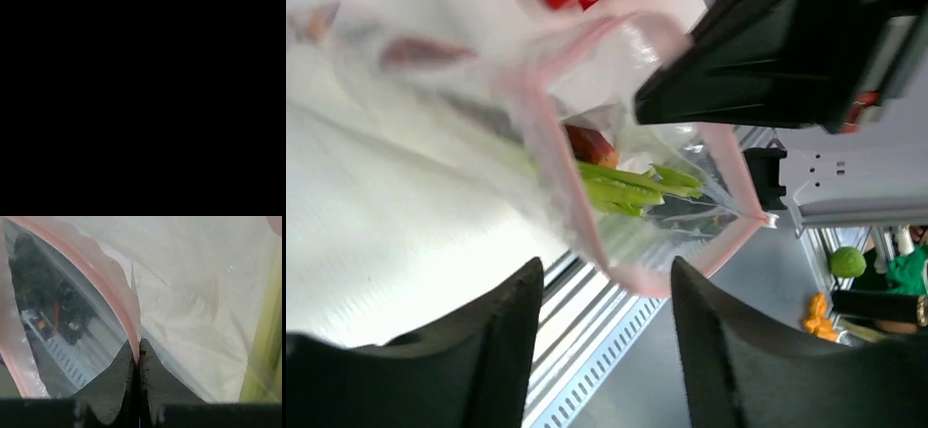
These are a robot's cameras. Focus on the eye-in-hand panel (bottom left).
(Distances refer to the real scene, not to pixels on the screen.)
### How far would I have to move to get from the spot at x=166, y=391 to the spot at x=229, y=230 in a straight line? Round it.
28 cm or so.

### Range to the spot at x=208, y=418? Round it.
4 cm or so.

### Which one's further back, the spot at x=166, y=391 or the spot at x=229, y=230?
The spot at x=229, y=230 is farther.

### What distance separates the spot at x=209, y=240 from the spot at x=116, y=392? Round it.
That's roughly 29 cm.

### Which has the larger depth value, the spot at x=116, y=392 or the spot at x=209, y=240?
The spot at x=209, y=240 lies farther out.

